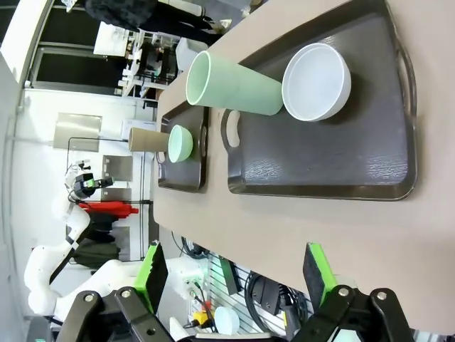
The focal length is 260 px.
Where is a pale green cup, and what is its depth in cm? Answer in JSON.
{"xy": [220, 83], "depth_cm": 36.6}
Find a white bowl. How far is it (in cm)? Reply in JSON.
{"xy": [316, 81], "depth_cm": 38.0}
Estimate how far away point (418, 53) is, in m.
0.239
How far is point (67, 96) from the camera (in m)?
3.412
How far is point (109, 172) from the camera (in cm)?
383.3
